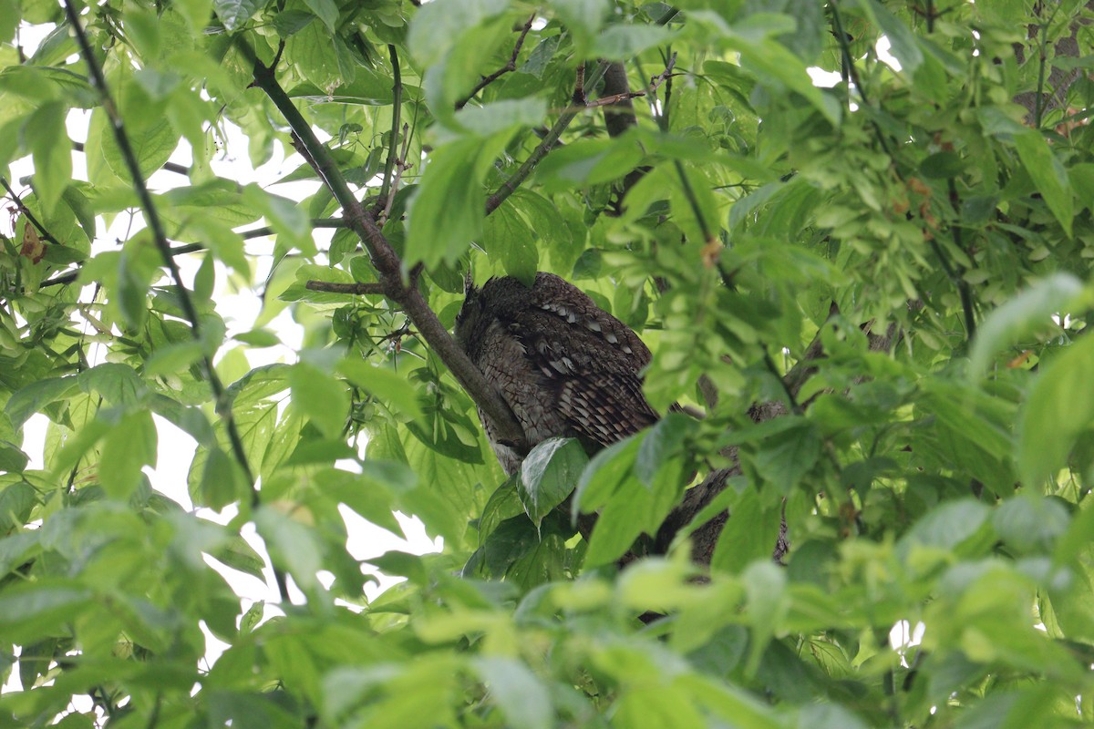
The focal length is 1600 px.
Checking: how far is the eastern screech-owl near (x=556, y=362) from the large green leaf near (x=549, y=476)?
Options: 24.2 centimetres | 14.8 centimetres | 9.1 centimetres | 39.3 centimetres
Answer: 24.2 centimetres
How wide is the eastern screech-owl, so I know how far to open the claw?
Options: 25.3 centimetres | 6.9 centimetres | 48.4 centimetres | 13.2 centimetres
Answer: 13.2 centimetres
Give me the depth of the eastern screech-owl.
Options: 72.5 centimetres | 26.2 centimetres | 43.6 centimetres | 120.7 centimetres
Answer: 120.7 centimetres
